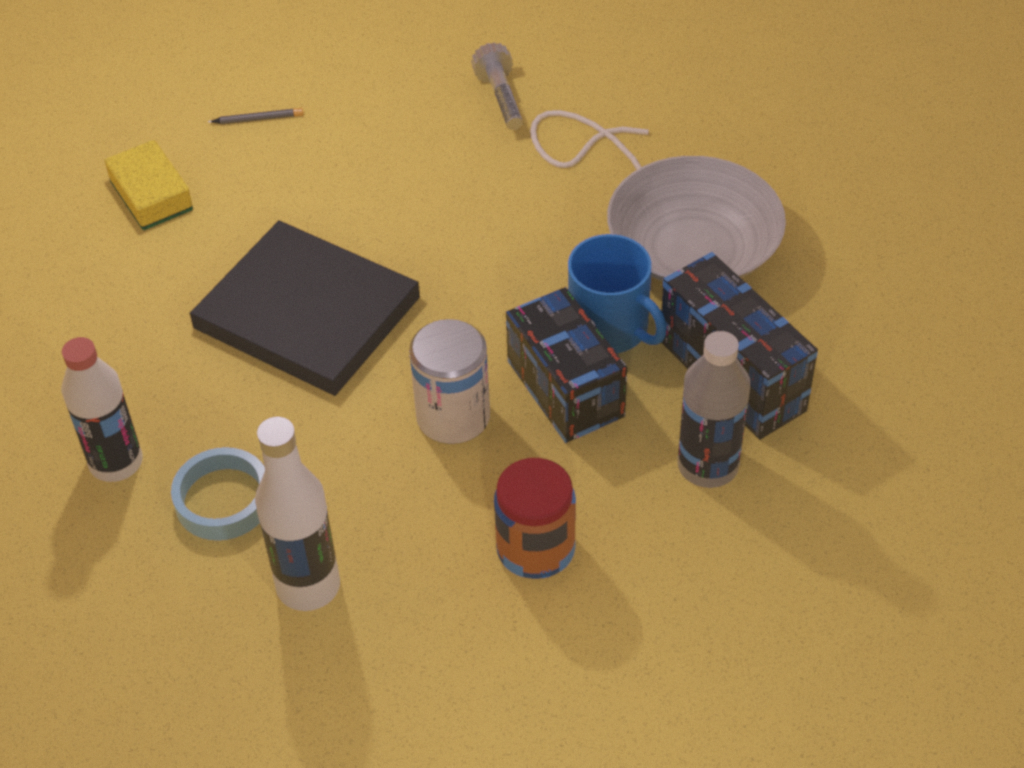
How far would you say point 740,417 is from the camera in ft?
5.178

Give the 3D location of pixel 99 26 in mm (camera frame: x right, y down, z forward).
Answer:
(-510, -442, 2113)

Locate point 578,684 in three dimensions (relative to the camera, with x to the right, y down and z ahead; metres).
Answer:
(0.059, 0.267, 1.516)

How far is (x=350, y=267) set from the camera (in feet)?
5.933

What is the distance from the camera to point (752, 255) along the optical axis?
1.821 meters

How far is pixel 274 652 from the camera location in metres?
1.544

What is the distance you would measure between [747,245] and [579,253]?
8.28 inches

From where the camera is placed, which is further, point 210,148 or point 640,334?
point 210,148

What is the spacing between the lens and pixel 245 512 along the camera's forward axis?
1.613m

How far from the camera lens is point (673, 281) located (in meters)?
1.688

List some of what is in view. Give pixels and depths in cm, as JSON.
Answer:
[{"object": "box", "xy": [306, 306], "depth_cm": 177.5}, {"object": "bottle", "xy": [99, 413], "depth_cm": 159.0}]

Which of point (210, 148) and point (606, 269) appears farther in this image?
point (210, 148)

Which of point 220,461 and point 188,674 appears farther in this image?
point 220,461

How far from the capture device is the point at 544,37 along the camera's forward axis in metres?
2.080

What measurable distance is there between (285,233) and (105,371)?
0.330 m

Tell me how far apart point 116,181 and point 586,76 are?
563 mm

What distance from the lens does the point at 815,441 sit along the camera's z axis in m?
1.681

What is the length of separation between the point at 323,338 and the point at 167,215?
0.898ft
